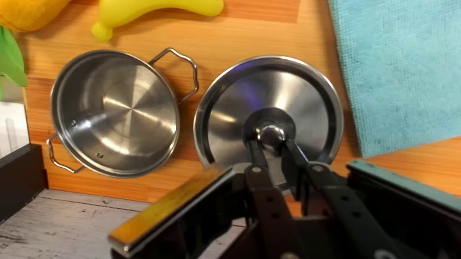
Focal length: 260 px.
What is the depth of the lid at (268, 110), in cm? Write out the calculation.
Real span: about 9.5 cm
Edge pixels: (196, 112), (341, 108)
Span in the image = sqrt((341 - 196)^2 + (112 - 108)^2) = 145 px
Distance from the camera = focal length * real span / span in the image = 260 * 9.5 / 145 = 17.0 cm
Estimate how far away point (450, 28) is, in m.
0.17
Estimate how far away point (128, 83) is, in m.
0.22
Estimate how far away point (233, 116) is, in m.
0.18
